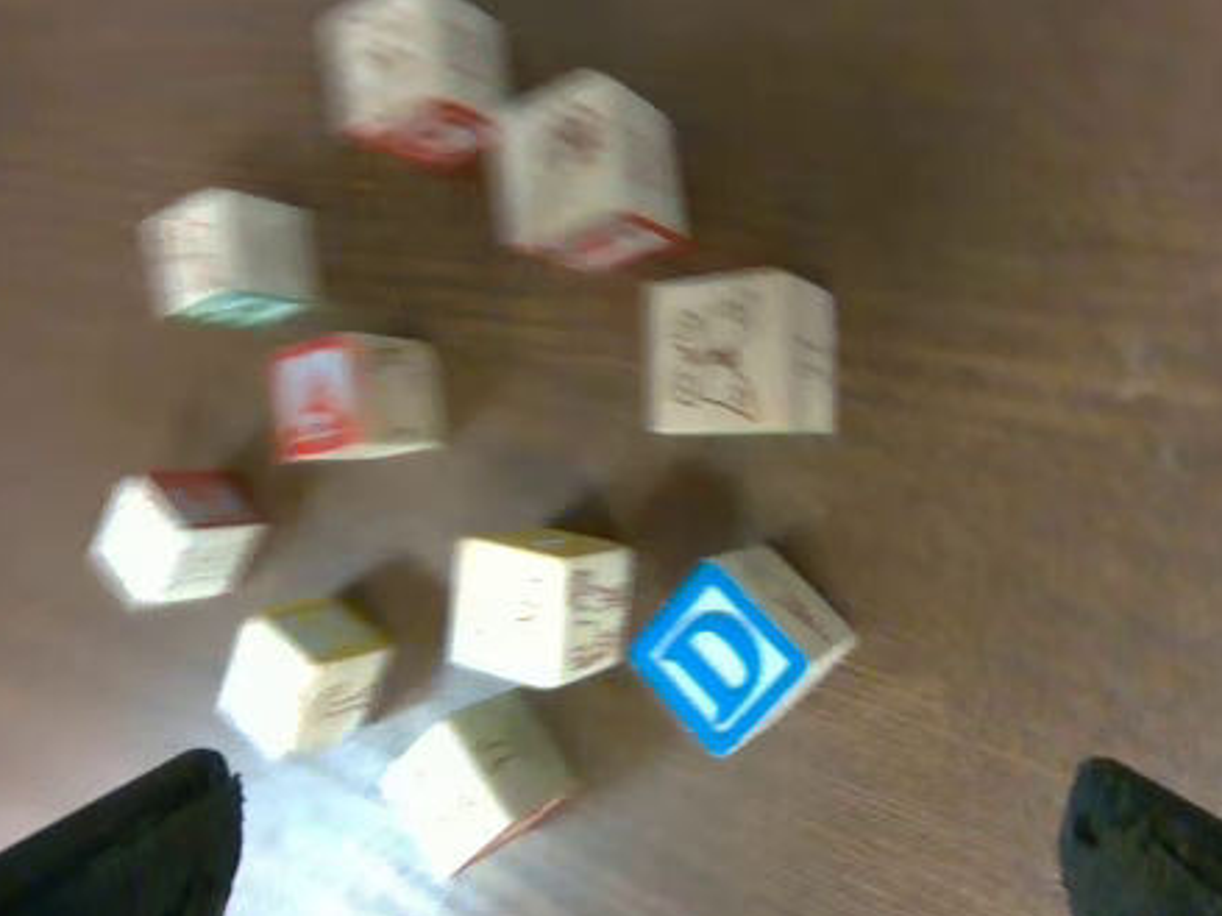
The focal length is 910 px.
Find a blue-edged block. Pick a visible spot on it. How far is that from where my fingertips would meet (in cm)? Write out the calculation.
Where the fingertips would meet: pixel (644, 804), depth ~ 9.5 cm
Blue-edged block: pixel (725, 666), depth ~ 18.2 cm
Forward = object depth - fingertip depth = 18.2 - 9.5 = 8.7 cm
Right of the fingertips ~ 1.6 cm
Down from the fingertips ~ 0.4 cm
Total distance = sqrt(forward**2 + right**2 + down**2) = sqrt(8.7**2 + 1.6**2 + 0.4**2) = 8.9 cm
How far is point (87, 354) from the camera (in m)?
0.347
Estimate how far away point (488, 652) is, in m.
0.211
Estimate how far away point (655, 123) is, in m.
0.212
